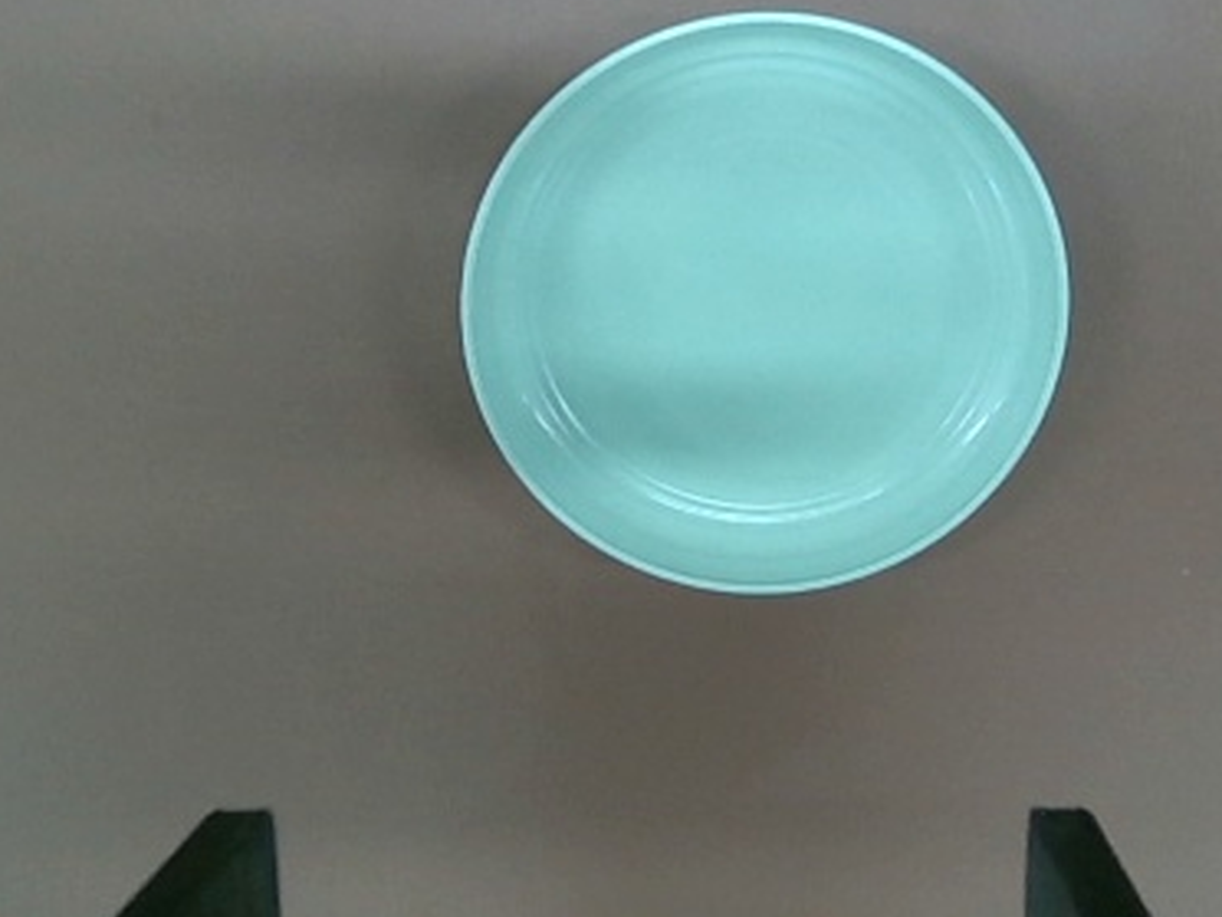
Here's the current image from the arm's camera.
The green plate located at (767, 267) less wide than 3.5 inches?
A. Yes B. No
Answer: B
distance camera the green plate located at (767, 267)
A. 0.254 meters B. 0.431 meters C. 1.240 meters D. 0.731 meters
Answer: B
